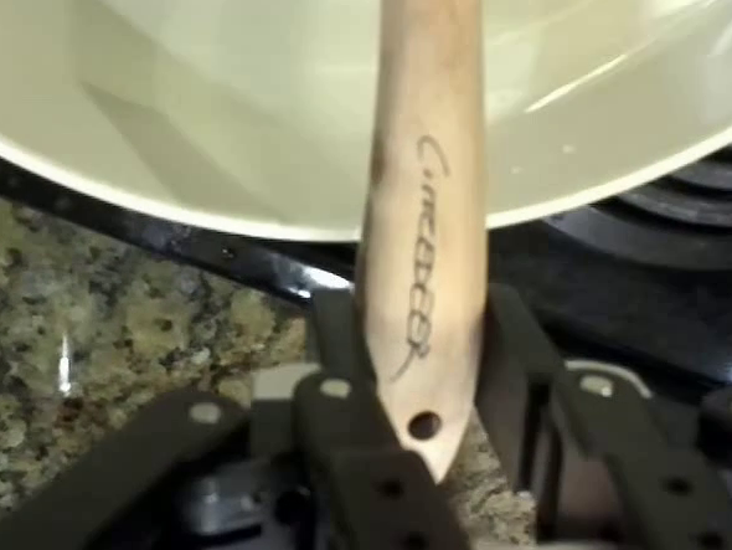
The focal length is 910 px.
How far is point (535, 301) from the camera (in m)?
0.286
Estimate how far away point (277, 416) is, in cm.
12.9
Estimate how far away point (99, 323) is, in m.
0.338
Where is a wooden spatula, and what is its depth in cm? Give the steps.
Pixel: (424, 234)
Endpoints: (373, 144), (482, 149)
Size in pixels = sqrt((482 - 373)^2 + (149 - 144)^2) = 109 px
Real size ≈ 1.9 cm
Distance = focal length * real size / size in pixels = 910 * 1.9 / 109 = 15.9 cm
